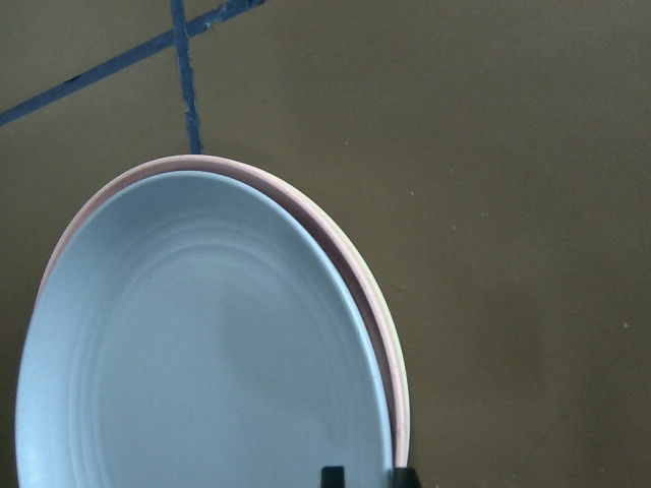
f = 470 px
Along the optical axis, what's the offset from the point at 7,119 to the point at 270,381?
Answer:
-16.5 cm
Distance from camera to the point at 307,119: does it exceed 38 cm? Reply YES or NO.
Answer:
NO
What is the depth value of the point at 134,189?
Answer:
22.4 cm
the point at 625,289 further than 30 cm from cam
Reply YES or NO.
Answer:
NO
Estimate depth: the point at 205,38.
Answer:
28.2 cm
